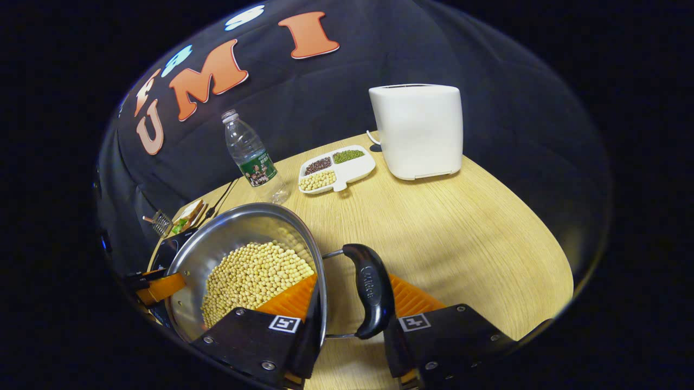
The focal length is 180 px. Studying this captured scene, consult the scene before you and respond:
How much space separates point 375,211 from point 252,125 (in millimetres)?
528

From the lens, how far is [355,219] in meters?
0.227

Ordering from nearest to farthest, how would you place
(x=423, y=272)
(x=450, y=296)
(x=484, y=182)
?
(x=450, y=296) → (x=423, y=272) → (x=484, y=182)

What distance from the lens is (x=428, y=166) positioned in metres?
0.219

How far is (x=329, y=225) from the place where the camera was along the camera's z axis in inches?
9.17

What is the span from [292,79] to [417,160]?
492 mm

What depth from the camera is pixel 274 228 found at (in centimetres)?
19.6

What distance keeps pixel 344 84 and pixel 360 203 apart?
1.527 ft

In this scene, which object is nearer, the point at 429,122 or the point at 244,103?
the point at 429,122

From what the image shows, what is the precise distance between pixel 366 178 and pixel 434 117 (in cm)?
16.3

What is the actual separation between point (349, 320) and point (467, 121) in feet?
2.443

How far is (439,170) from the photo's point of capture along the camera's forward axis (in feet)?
0.727

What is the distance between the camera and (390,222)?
8.12 inches

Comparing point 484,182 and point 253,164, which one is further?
point 253,164

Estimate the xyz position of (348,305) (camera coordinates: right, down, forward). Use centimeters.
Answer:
(0.2, 11.5, 13.7)

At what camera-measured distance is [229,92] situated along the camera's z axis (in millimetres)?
363

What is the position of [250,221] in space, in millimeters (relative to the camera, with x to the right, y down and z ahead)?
(-130, 34, 205)

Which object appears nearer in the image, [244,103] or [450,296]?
[450,296]

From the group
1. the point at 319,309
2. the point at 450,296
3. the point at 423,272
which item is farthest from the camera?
the point at 423,272

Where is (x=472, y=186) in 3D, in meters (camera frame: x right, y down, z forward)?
(0.186, -0.022, 0.207)

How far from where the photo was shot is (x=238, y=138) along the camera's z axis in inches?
8.74

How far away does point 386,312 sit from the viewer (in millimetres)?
76

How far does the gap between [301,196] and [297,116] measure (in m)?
0.356
